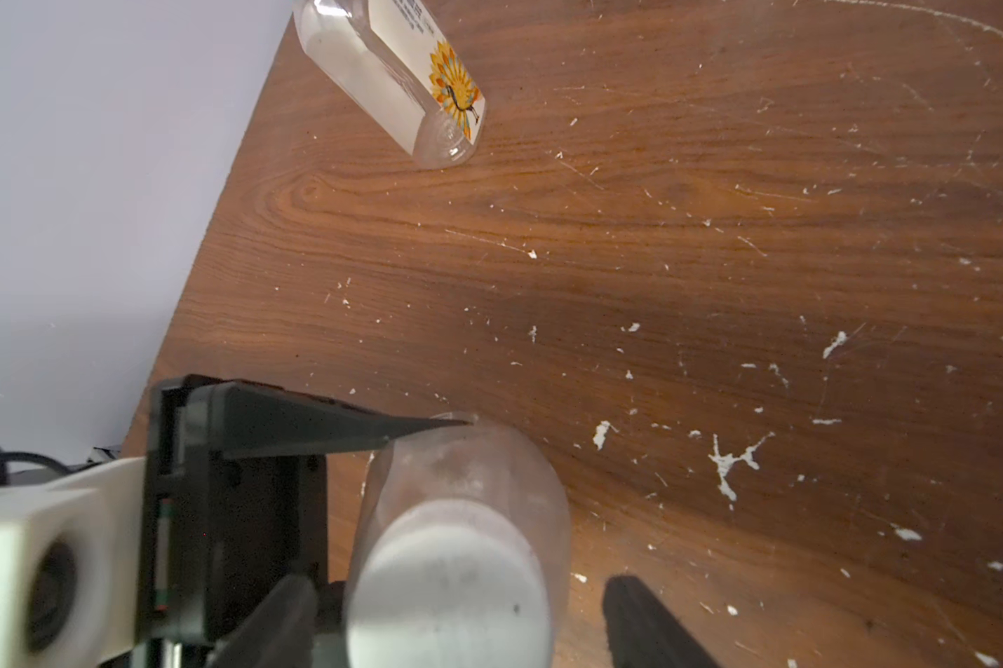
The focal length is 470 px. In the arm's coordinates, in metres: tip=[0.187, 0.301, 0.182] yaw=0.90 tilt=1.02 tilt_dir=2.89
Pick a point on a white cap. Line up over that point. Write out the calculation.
White cap: at (449, 631)
Going straight down, the gripper lands at: (441, 602)
Gap right in the image ≈ 0.006 m
Gap up in the image ≈ -0.004 m
Image right, in the arm's axes = (cos(yaw), sin(yaw)) = (cos(0.90), sin(0.90)) = (0.622, 0.783)
Image up, in the arm's axes = (-sin(yaw), cos(yaw)) = (-0.783, 0.622)
Move = gap right × image right + gap up × image up = 0.006 × (0.622, 0.783) + (-0.004) × (-0.783, 0.622) = (0.007, 0.002) m
Goal = tip + move = (0.187, 0.301) + (0.007, 0.002) = (0.194, 0.303) m
Length of the move = √(0.007² + 0.002²) = 0.007 m
Already lined up (within 0.02 m)? 0.007 < 0.02, so yes
